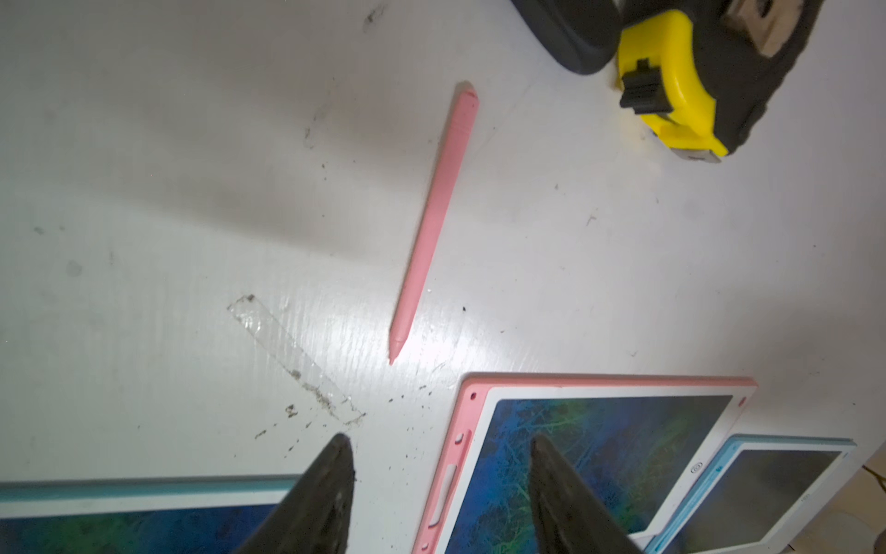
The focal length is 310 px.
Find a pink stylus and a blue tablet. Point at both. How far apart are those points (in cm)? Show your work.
Pink stylus: pixel (457, 137), depth ≈ 12.8 cm
Blue tablet: pixel (764, 474), depth ≈ 35.7 cm
Gap in the image plane ≈ 45.5 cm
Depth gap = 35.7 - 12.8 = 22.9 cm
Total distance = √(gap in the image plane² + depth gap²) = √(45.5² + 22.9²) = 50.9 cm
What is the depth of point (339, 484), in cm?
8.2
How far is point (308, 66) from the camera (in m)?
0.107
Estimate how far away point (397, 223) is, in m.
0.136
